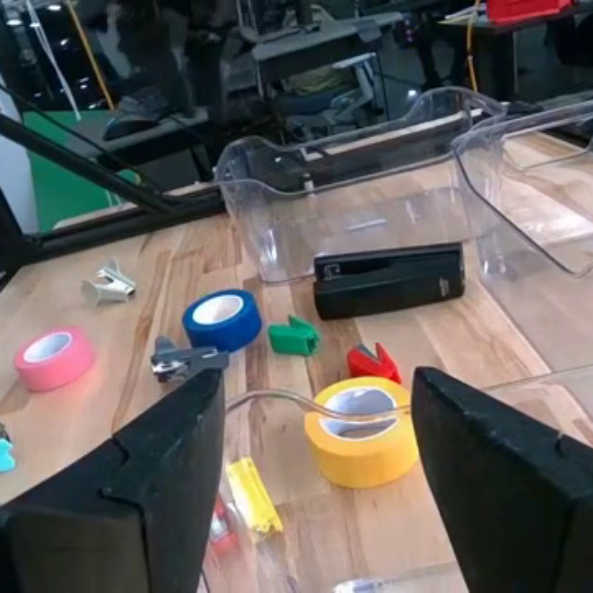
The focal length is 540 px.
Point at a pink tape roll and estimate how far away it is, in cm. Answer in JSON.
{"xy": [55, 359], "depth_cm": 43.2}
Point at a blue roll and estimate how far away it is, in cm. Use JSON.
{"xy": [223, 318], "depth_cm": 43.8}
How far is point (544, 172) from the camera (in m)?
0.57
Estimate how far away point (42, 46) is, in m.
3.38
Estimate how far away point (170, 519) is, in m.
0.07
